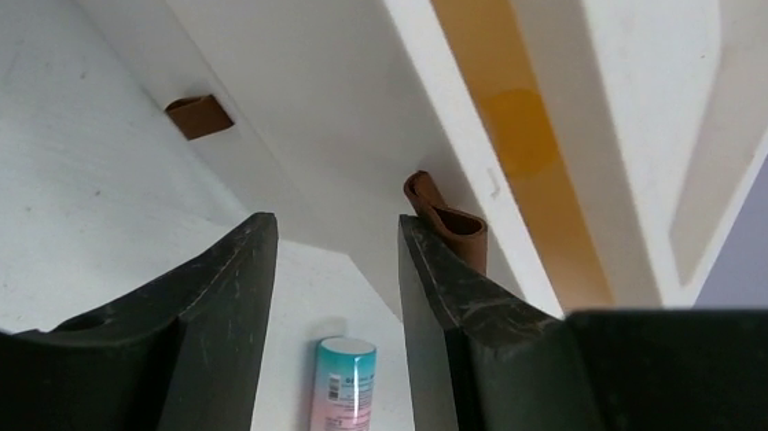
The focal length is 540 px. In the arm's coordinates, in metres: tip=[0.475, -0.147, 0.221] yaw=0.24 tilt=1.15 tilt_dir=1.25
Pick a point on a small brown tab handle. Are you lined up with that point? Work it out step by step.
Small brown tab handle: at (462, 229)
Spot straight below the gripper: (55, 197)
Error right in the picture ≈ 0.015 m
Error up in the picture ≈ 0.001 m
Picture right, in the arm's axes = (cos(yaw), sin(yaw)) = (cos(0.24), sin(0.24)) = (0.971, 0.238)
Picture up, in the arm's axes = (-sin(yaw), cos(yaw)) = (-0.238, 0.971)
Move = error right × picture right + error up × picture up = 0.015 × (0.971, 0.238) + 0.001 × (-0.238, 0.971) = (0.014, 0.005) m
Goal = tip + move = (0.475, -0.147) + (0.014, 0.005) = (0.489, -0.142) m
Length of the move = √(0.014² + 0.005²) = 0.015 m
Lined up (within 0.02 m)? 0.015 < 0.02, so yes
